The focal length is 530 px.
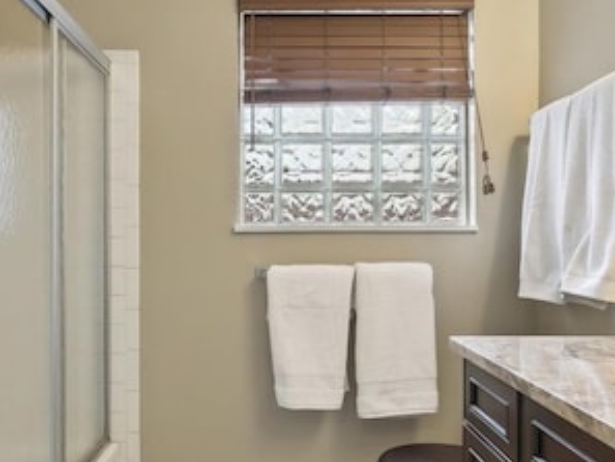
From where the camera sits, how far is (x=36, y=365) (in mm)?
1358

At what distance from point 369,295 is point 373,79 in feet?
2.64

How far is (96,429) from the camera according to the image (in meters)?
1.80

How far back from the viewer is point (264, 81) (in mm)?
2008

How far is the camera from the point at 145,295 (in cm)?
193

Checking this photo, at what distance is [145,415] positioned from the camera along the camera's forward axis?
75.1 inches

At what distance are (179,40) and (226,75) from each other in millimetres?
219

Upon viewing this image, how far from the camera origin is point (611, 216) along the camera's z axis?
145 centimetres

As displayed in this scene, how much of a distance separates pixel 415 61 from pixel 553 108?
536mm

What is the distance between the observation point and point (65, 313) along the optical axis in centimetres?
155

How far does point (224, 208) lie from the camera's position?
196 cm

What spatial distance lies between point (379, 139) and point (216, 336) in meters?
0.97

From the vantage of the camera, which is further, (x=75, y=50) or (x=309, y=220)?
(x=309, y=220)

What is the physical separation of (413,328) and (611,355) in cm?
80

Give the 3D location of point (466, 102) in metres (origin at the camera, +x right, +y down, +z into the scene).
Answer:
(0.59, -0.48, 2.07)

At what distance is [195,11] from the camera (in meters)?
1.99

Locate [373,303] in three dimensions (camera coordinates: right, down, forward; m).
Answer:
(0.22, 0.26, 1.86)

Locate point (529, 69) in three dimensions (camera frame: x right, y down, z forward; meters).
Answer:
(0.81, -0.59, 2.05)

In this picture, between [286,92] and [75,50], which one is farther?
[286,92]

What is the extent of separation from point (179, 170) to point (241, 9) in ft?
2.09
